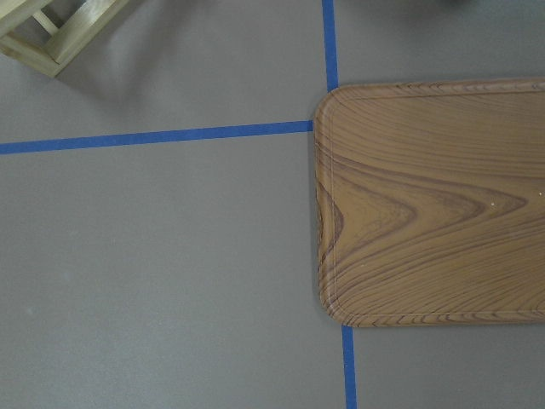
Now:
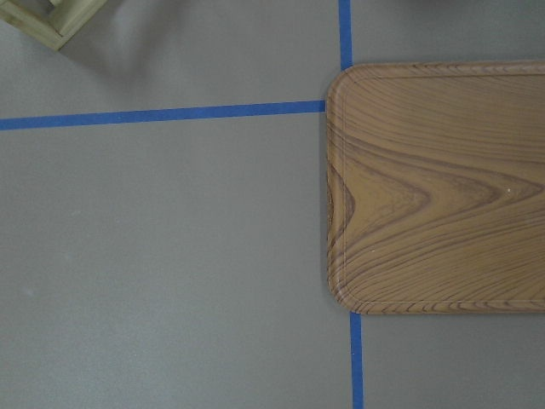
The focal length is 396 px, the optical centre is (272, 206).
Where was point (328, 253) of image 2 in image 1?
[319, 268]
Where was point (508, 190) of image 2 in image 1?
[492, 204]
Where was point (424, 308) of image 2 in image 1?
[413, 321]
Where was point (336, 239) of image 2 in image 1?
[326, 254]
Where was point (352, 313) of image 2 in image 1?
[343, 326]
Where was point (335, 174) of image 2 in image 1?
[324, 191]
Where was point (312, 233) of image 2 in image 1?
[303, 248]
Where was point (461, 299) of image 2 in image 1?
[450, 311]
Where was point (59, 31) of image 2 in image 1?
[55, 60]
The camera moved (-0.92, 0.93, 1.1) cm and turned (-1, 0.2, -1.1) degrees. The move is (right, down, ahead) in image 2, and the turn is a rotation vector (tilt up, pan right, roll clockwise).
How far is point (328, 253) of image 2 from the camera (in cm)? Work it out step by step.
Same point in image 1: (319, 268)
Lens distortion: small
Without the rotation = (319, 268) rotated by (1, -0.2, 1.1) degrees = (316, 262)
Disparity in x = 316 − 328 = -12 px
Pixels from centre = 316 − 272 = 44 px
Depth = (focal length × move right − pixels from centre × move ahead) ÷ disparity = (396 × (-0.92) − 44 × 1.1) ÷ (-12) = (-364.32 − 48.4) ÷ (-12) = -412.72 ÷ (-12) = 34.4 cm
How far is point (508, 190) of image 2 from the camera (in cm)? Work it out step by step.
Same point in image 1: (492, 204)
Lens distortion: small
Without the rotation = (492, 204) rotated by (1, -0.2, 1.1) degrees = (490, 201)
Disparity in x = 490 − 508 = -18 px
Pixels from centre = 490 − 272 = 218 px
Depth = (focal length × move right − pixels from centre × move ahead) ÷ disparity = (396 × (-0.92) − 218 × 1.1) ÷ (-18) = (-364.32 − 239.8) ÷ (-18) = -604.12 ÷ (-18) = 33.6 cm
